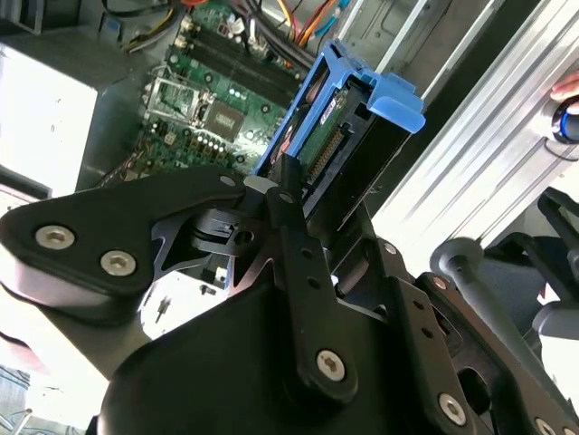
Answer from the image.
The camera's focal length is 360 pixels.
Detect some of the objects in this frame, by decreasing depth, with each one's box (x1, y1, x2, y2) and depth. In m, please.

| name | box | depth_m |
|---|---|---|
| green motherboard | [101, 1, 299, 185] | 0.429 |
| black round device | [552, 97, 579, 145] | 0.417 |
| black RAM slot | [189, 32, 299, 108] | 0.413 |

